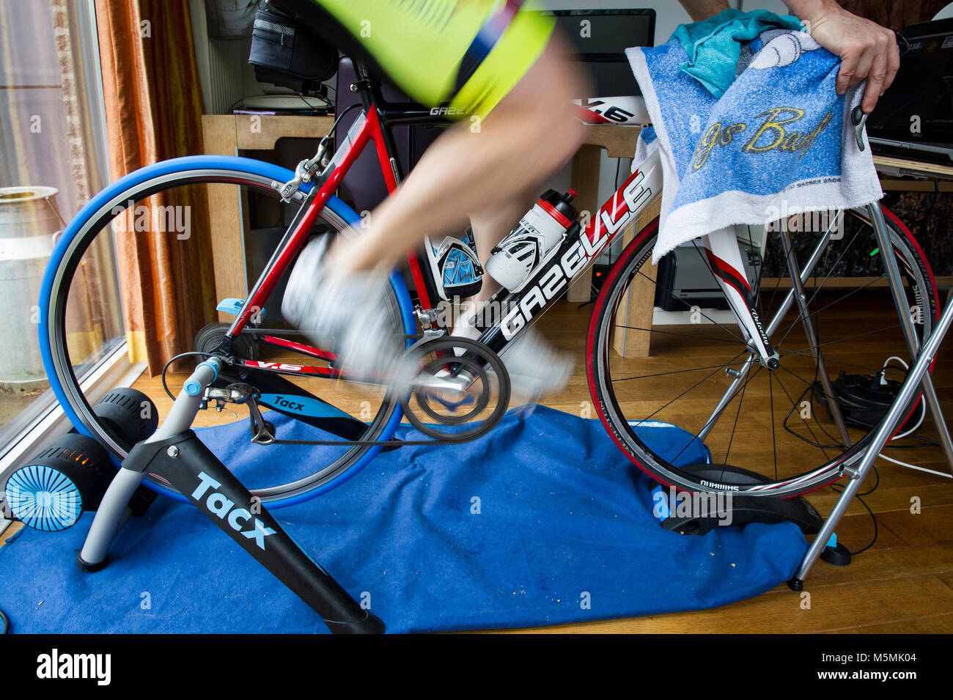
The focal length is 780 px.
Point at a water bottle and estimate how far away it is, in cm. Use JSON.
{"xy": [532, 239], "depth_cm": 135.4}
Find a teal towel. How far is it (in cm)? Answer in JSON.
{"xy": [724, 44], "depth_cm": 125.9}
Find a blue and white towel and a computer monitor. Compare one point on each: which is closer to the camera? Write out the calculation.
Blue and white towel: at (749, 134), depth ≈ 122.0 cm
Computer monitor: at (606, 45), depth ≈ 207.1 cm
Compare the depths: 122.0 < 207.1
Closer: blue and white towel
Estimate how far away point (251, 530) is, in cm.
120.6
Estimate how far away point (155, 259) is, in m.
1.932
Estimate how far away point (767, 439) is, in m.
1.864
